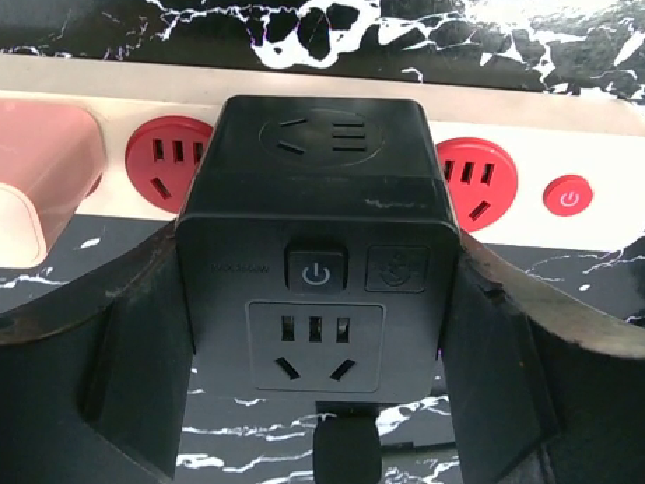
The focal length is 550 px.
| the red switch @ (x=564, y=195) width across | 1.5 cm |
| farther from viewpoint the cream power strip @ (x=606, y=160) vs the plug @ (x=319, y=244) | the cream power strip |
